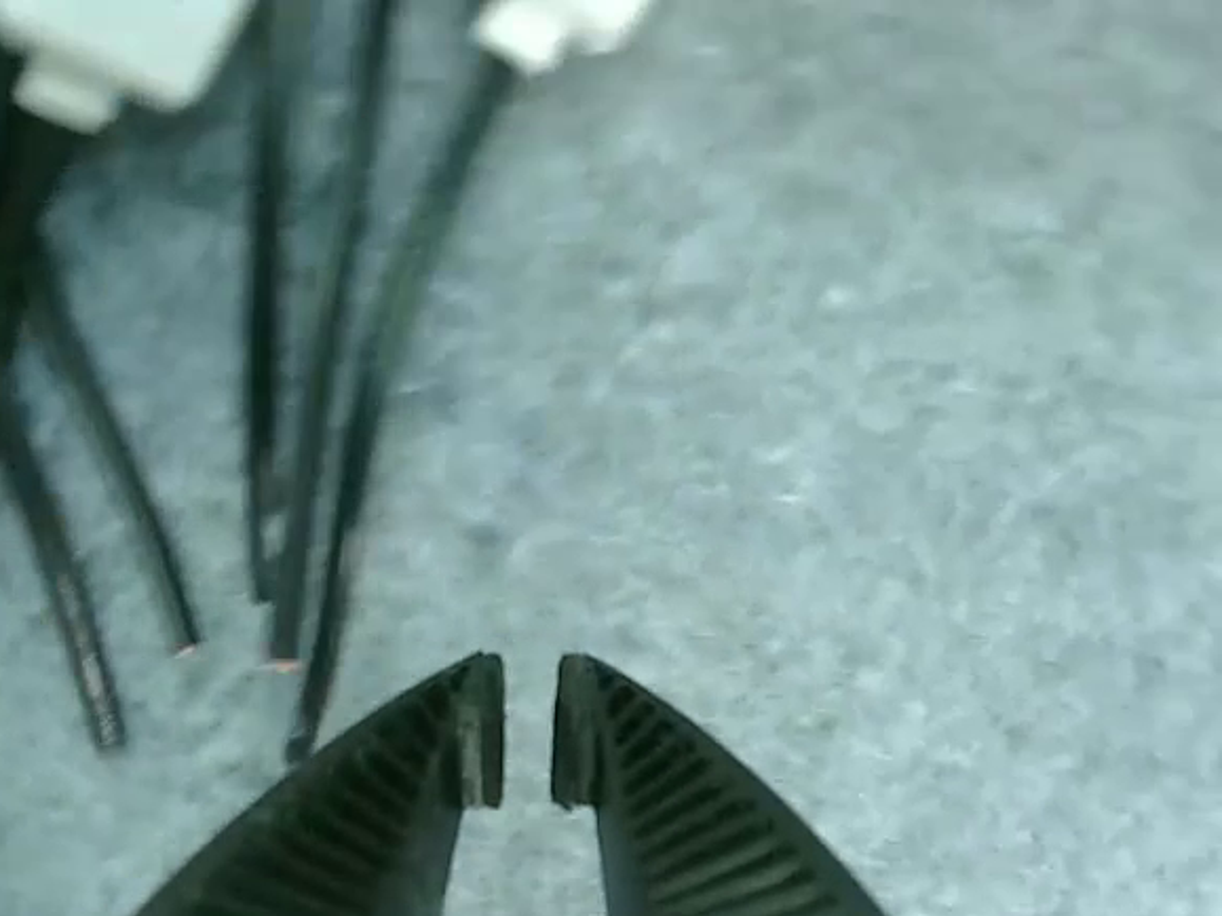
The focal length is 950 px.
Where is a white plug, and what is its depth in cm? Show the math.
Position in the image: (530, 32)
Edge pixels: (473, 36), (629, 36)
Apparent size = 629 - 473 = 156 px
Real size ≈ 2.4 cm
Depth = focal length × real size / apparent size = 950 × 2.4 / 156 = 14.6 cm
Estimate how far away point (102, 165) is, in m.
0.152
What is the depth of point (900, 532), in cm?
16.8
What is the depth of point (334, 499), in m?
0.165
